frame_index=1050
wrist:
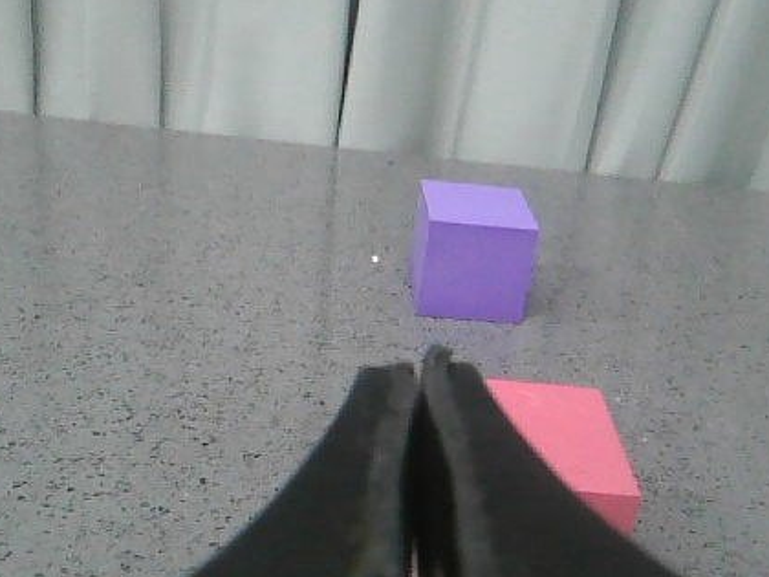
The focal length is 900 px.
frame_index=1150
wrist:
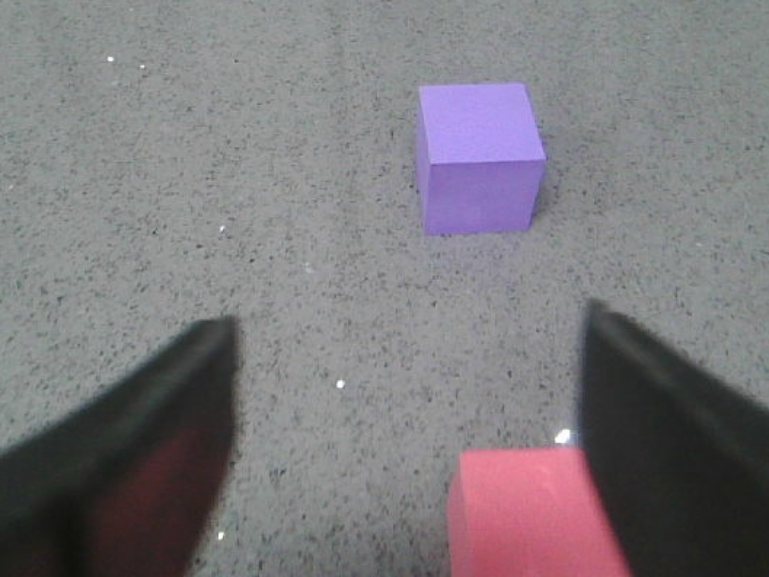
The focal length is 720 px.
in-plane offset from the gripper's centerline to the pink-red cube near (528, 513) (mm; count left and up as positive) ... -45, -121
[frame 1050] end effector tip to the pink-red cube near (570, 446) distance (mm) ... 215
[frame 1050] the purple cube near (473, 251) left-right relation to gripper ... right
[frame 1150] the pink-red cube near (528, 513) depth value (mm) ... 254
